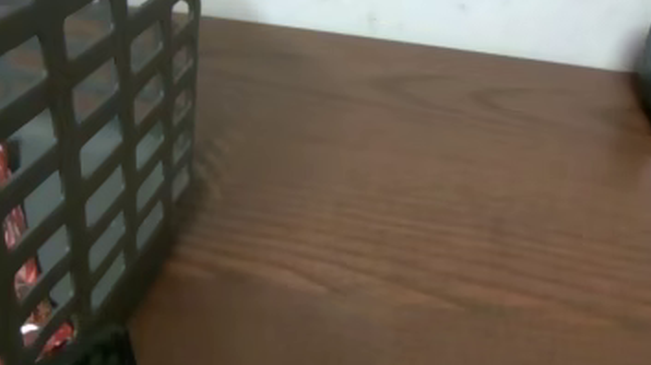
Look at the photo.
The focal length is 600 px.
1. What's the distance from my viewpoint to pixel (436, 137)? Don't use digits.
Four hundred sixty-two millimetres.
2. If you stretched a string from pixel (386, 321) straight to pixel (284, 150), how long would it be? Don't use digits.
One hundred sixty-nine millimetres.
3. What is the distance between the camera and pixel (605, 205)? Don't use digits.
Three hundred ninety-seven millimetres.
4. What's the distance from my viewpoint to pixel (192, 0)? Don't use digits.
Two hundred seventy-nine millimetres.
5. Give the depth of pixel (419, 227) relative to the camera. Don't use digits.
Three hundred seventy-eight millimetres.
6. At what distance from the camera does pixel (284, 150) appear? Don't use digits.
Four hundred forty-four millimetres.
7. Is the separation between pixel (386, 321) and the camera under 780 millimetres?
Yep.
